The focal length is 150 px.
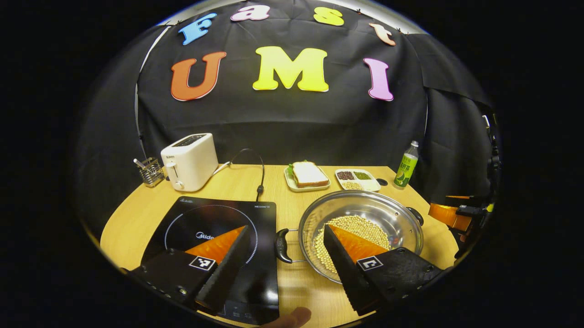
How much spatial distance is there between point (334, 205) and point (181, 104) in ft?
2.627

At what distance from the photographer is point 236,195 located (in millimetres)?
396

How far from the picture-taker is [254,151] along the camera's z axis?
0.682 m

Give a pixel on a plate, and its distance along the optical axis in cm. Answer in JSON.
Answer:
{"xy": [295, 188], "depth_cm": 41.9}

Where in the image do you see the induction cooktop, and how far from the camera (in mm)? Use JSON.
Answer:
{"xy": [210, 220], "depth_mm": 241}

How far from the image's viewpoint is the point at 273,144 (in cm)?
69.1

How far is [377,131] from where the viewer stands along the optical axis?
651 mm

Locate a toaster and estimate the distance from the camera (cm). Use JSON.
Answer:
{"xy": [189, 161], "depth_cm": 34.8}

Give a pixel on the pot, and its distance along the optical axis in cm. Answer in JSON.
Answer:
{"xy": [360, 232], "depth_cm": 25.4}

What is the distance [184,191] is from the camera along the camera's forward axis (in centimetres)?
36.8

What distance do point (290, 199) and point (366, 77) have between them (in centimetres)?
73.6

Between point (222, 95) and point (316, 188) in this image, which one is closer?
point (316, 188)

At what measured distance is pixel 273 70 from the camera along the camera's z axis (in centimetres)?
52.9

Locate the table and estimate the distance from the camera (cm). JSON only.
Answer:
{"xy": [255, 182], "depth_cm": 47.5}

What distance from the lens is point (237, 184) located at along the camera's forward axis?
0.453 m

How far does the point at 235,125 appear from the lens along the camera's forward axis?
621 mm

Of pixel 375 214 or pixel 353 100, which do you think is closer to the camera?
pixel 375 214

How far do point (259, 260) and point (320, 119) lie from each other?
65.4 cm

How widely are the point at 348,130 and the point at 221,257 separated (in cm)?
72.7

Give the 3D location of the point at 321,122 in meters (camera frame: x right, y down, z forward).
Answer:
(0.147, -0.230, 0.651)

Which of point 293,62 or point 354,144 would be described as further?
point 354,144

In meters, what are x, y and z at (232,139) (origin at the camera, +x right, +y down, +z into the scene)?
(-0.275, -0.141, 0.650)
